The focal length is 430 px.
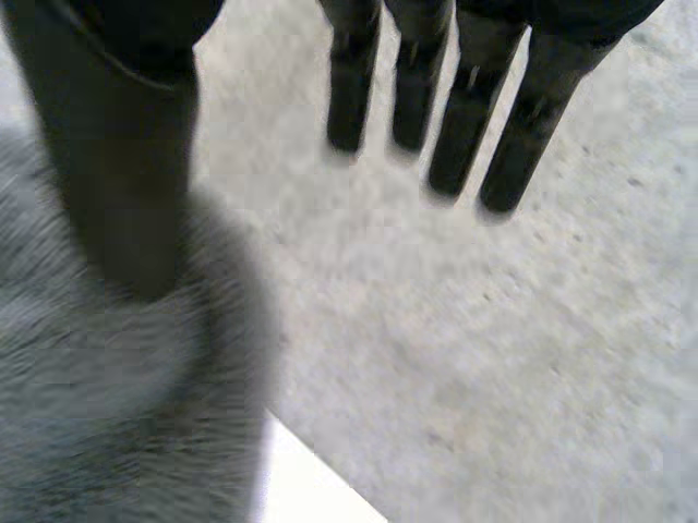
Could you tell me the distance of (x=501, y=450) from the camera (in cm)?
45.0

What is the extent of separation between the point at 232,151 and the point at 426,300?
0.954ft

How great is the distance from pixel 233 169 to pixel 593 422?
483 millimetres

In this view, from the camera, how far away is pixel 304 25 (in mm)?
503

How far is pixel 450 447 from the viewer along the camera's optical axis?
0.462 m

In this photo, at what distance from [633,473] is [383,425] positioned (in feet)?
0.824

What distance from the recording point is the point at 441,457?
464 millimetres

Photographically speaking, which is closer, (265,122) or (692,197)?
(692,197)

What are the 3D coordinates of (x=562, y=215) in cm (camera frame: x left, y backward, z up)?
(-22.3, -43.9, 4.4)

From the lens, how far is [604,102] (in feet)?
1.408

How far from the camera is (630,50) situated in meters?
0.423

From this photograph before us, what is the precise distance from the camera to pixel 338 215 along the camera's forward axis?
0.493 metres

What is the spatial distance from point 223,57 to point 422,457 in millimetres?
525

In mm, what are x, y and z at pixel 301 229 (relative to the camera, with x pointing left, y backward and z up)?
(51, -502, 33)

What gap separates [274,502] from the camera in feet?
1.256

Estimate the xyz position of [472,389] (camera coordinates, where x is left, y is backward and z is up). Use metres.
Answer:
(-0.136, -0.457, -0.141)

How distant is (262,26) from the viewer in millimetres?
515

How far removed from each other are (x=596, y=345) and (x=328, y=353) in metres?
0.280

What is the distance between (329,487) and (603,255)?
372mm

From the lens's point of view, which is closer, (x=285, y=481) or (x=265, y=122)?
(x=285, y=481)
